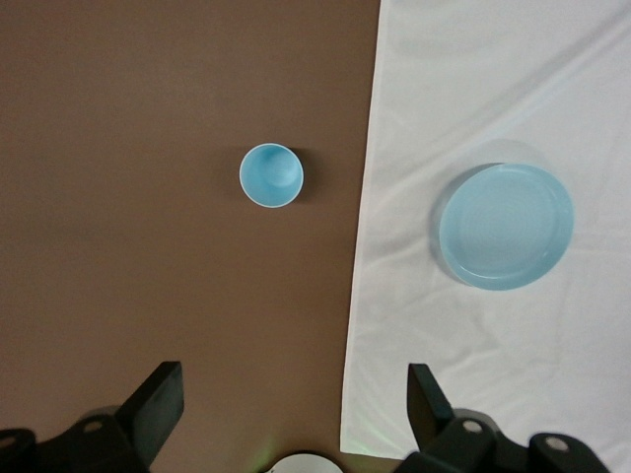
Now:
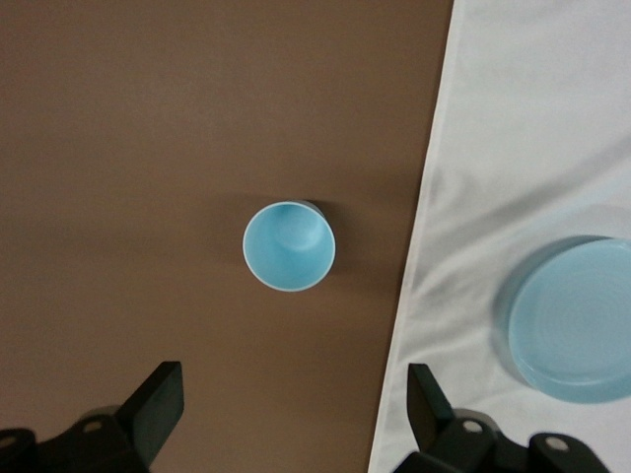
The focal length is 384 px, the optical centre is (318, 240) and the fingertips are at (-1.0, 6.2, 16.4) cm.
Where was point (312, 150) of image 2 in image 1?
[286, 109]
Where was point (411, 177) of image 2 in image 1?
[360, 126]
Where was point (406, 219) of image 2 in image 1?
[359, 157]
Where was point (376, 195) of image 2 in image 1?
[335, 140]
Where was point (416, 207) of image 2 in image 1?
[366, 148]
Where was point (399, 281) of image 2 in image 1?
[358, 205]
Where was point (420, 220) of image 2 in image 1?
[369, 157]
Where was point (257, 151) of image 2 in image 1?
[246, 112]
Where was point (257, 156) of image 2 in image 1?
[246, 116]
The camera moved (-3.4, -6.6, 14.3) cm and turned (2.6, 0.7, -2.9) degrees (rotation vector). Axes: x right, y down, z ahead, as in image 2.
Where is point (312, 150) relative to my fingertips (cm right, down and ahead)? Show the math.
Same point in image 1: (286, 109)
Lens distortion: small
Corrected for the turn = (286, 109) rotated by (-2.6, -0.7, 2.9) degrees = (288, 127)
Parallax in x = 288 - 312 = -24 px
Pixels from centre = 288 - 318 = -30 px
Depth = (focal length * move right - pixels from centre * move ahead) / parallax = (384 * (-3.4) - (-30) * 14.3) / (-24) = (-1305.6 - (-429)) / (-24) = -876.6 / (-24) = 36.5 cm
Right of the camera = (x - centre x) * depth / focal length = (312 - 318) * 36.5 / 384 = -0.6 cm
Down from the camera = (y - centre y) * depth / focal length = (150 - 240) * 36.5 / 384 = -8.6 cm
From the fingertips = (right, down, depth) - fingertips = (-0.6, -8.6, 36.5) - (-1.0, 6.2, 16.4) = (0.4, -14.8, 20.1) cm
Between the fingers? no
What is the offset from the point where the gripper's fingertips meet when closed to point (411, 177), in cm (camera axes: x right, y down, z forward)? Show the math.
Same point in image 1: (360, 126)
Lens distortion: small
Corrected for the turn = (360, 126) rotated by (-2.6, -0.7, 2.9) degrees = (360, 147)
Parallax in x = 360 - 411 = -51 px
Pixels from centre = 360 - 318 = 42 px
Depth = (focal length * move right - pixels from centre * move ahead) / parallax = (384 * (-3.4) - 42 * 14.3) / (-51) = (-1305.6 - 600.6) / (-51) = -1906.2 / (-51) = 37.4 cm
Right of the camera = (x - centre x) * depth / focal length = (411 - 318) * 37.4 / 384 = 9.1 cm
Down from the camera = (y - centre y) * depth / focal length = (177 - 240) * 37.4 / 384 = -6.1 cm
From the fingertips = (right, down, depth) - fingertips = (9.1, -6.1, 37.4) - (-1.0, 6.2, 16.4) = (10.1, -12.3, 21.0) cm
Between the fingers? no
